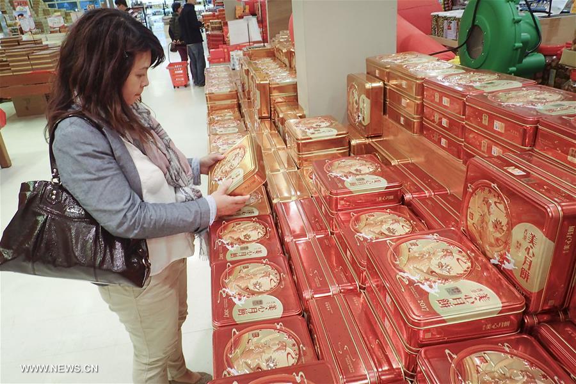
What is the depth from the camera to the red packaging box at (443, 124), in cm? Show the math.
Opposite edges: (423, 109), (464, 131)
Actual size across the line of sight ≈ 15.3 cm
Size in the image = √((464 − 423)² + (131 − 109)²) = 47 px
Focal length ≈ 420 px
Depth = focal length × actual size / size in the image = 420 × 15.3 / 47 = 136.7 cm
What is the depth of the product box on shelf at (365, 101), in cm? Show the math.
Opposite edges: (365, 73), (365, 136)
Actual size across the line of sight ≈ 28.7 cm
Size in the image = 136 − 73 = 63 px
Depth = focal length × actual size / size in the image = 420 × 28.7 / 63 = 191.3 cm
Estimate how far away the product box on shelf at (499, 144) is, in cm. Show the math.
Opposite edges: (465, 125), (529, 149)
Actual size across the line of sight ≈ 19.6 cm
Size in the image = √((529 − 465)² + (149 − 125)²) = 68 px
Depth = focal length × actual size / size in the image = 420 × 19.6 / 68 = 121.1 cm
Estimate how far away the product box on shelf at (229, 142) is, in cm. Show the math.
Opposite edges: (208, 139), (245, 135)
Actual size across the line of sight ≈ 22.0 cm
Size in the image = √((245 − 208)² + (139 − 135)²) = 37 px
Depth = focal length × actual size / size in the image = 420 × 22.0 / 37 = 249.7 cm
